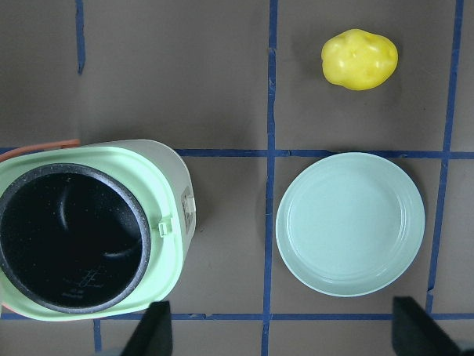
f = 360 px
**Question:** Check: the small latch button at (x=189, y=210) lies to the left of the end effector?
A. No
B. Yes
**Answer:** B. Yes

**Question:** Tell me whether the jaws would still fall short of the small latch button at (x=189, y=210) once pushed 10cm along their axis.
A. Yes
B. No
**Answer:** A. Yes

